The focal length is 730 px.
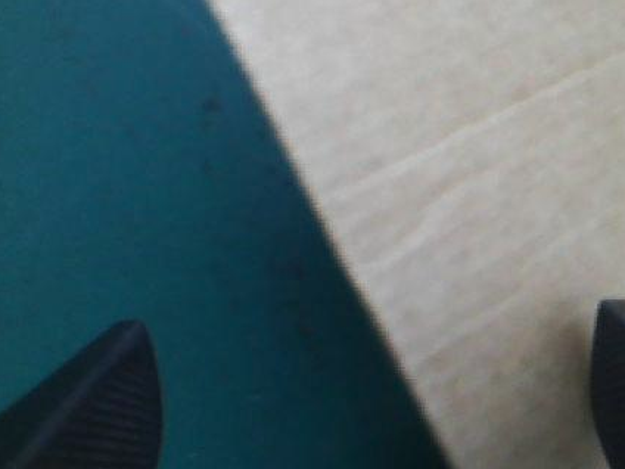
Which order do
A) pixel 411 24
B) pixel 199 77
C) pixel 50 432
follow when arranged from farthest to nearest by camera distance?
1. pixel 199 77
2. pixel 411 24
3. pixel 50 432

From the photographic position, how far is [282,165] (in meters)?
0.229

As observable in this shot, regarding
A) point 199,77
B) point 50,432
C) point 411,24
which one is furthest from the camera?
point 199,77

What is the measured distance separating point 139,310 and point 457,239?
0.152m

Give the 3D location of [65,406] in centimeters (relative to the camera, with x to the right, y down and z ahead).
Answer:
(-3.0, 2.1, 9.4)

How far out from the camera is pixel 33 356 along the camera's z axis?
0.256 meters

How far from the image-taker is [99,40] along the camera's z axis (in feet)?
0.758

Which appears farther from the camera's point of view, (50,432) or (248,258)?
(248,258)

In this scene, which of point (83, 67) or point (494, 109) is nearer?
point (494, 109)

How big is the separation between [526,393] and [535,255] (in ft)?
0.075

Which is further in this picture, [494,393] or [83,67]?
[83,67]

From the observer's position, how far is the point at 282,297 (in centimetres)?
23.7

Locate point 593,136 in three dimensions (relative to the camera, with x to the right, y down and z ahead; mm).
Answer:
(53, -18, 134)

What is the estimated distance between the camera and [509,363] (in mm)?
121

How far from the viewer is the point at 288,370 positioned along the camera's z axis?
241mm

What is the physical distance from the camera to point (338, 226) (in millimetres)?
111

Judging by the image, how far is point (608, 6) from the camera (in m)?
0.140

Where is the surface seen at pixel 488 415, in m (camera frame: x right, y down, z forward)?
(0.028, 0.029, 0.119)

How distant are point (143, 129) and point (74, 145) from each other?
0.078 feet

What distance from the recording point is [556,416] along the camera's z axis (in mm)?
125

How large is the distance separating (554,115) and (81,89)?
159mm

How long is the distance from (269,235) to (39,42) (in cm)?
9.5
